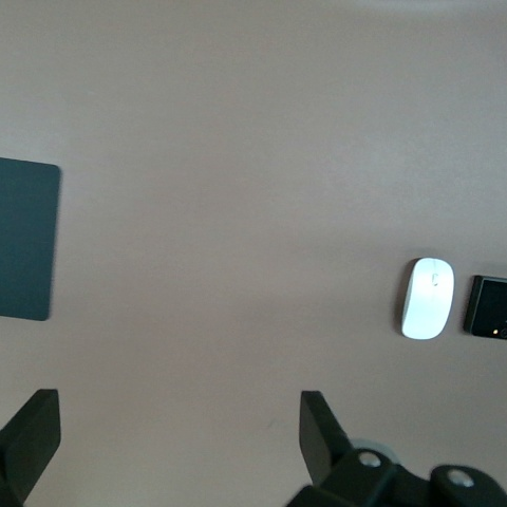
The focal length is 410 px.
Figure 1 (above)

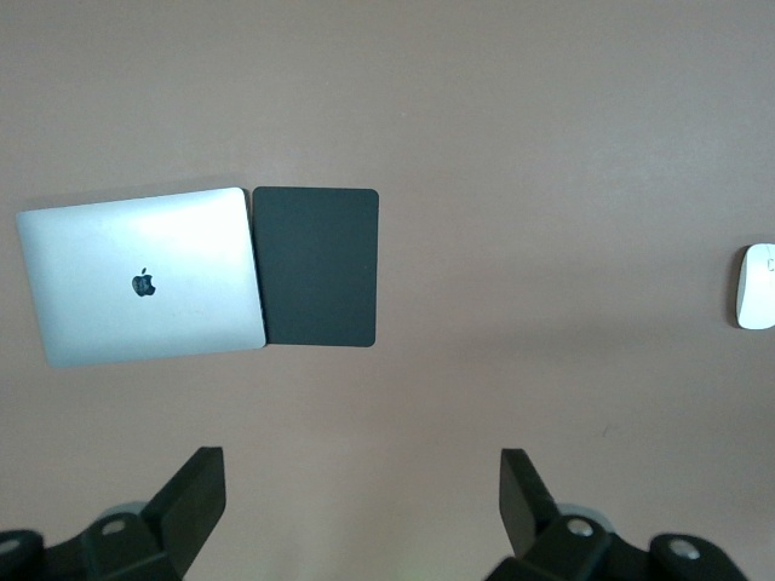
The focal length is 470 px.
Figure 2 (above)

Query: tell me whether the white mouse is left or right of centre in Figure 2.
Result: Right
